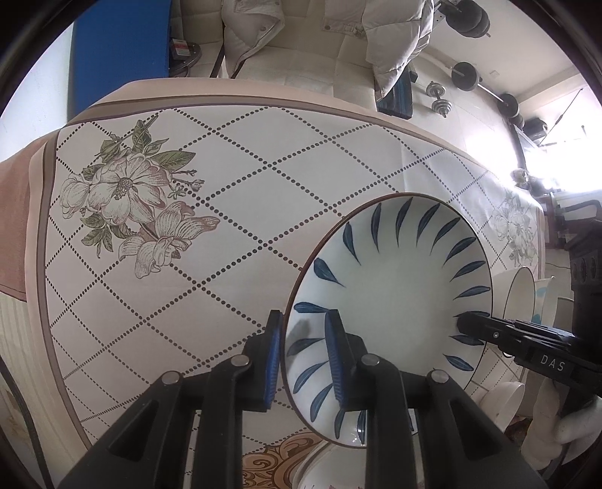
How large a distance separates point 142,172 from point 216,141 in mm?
75

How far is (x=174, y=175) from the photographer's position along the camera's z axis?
6.63 inches

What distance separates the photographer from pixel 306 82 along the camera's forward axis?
51.5 cm

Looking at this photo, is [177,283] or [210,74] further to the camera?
[210,74]

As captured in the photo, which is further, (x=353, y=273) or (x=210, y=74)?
(x=210, y=74)

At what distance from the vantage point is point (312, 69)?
0.517 metres

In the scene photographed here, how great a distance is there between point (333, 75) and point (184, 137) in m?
0.600

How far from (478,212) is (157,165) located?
0.369 metres

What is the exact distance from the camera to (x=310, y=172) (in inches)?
7.54

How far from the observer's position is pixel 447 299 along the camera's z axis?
15.8 centimetres

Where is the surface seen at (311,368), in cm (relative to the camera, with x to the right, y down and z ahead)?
(0.5, 6.6, 12.3)

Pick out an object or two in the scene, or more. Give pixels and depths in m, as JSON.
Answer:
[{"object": "tablecloth", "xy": [226, 226], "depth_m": 0.177}, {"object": "blue-leaf plate", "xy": [391, 297], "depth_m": 0.148}]

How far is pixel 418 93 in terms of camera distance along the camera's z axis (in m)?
1.104

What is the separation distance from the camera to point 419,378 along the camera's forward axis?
0.066 metres

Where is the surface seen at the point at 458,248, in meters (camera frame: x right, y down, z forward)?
(0.120, -0.006, 0.147)

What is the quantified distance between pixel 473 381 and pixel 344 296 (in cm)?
30.3

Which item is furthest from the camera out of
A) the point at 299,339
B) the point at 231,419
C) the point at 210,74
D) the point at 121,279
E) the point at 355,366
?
the point at 210,74

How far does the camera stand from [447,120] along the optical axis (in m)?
1.150
